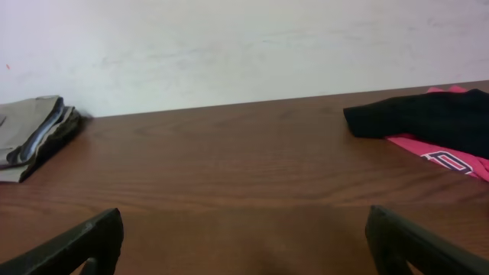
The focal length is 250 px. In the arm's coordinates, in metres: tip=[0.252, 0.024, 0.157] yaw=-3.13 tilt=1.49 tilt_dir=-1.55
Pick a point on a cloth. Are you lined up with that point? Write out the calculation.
Cloth: at (466, 163)
Going straight down, the gripper lands: below the picture
Error right in the picture ~ 0.266 m
Error up in the picture ~ 0.195 m
Picture right, in the arm's axes = (cos(yaw), sin(yaw)) = (cos(-3.13), sin(-3.13)) = (-1.000, -0.012)
Picture up, in the arm's axes = (-sin(yaw), cos(yaw)) = (0.012, -1.000)
Move = error right * picture right + error up * picture up = 0.266 * (-1.000, -0.012) + 0.195 * (0.012, -1.000) = (-0.264, -0.198) m
Target = tip + move = (0.252, 0.024) + (-0.264, -0.198) = (-0.012, -0.174) m
Distance to move = sqrt((-0.264)**2 + (-0.198)**2) = 0.330 m
Lined up (within 0.02 m)? 0.330 >= 0.02, so no
